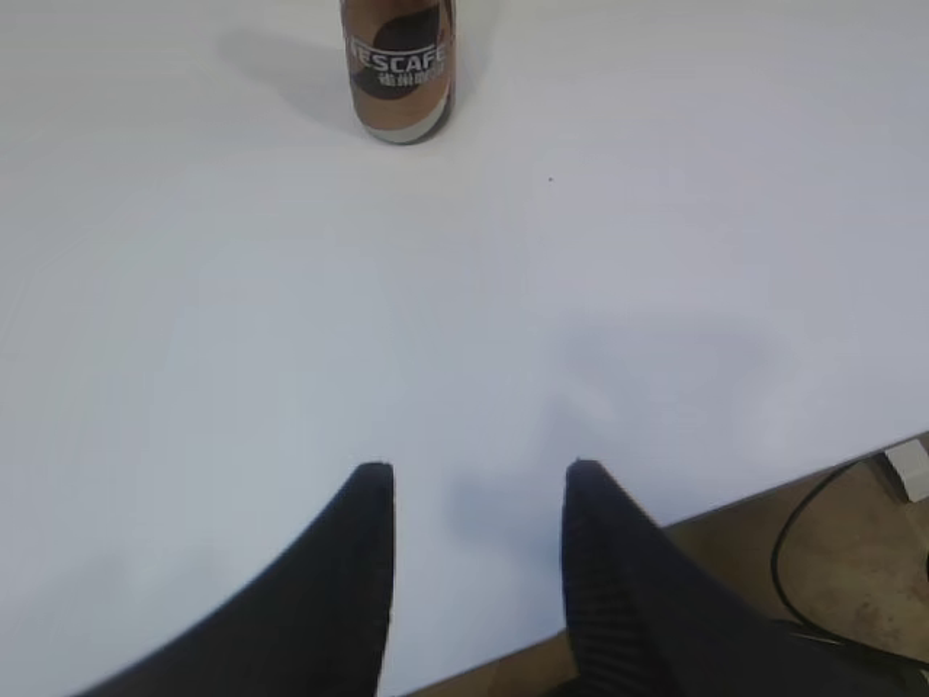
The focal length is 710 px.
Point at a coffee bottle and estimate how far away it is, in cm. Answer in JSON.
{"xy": [398, 39], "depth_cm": 34.1}
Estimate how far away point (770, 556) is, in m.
1.02
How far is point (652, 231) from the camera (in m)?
0.39
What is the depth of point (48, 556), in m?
0.30
